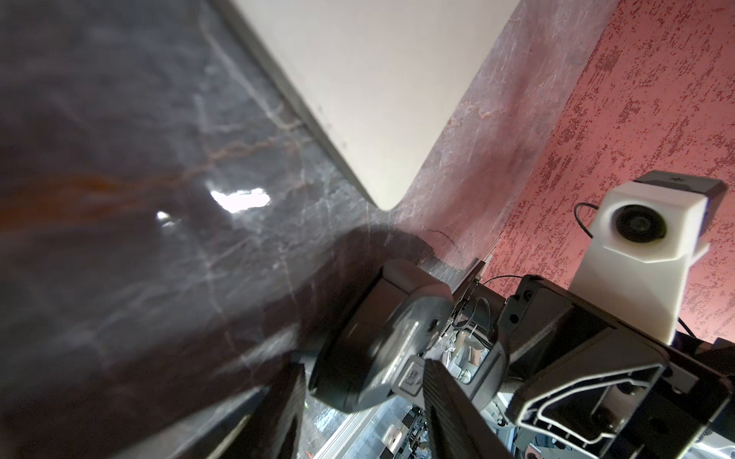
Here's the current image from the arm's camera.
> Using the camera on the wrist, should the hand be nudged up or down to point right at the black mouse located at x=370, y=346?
up
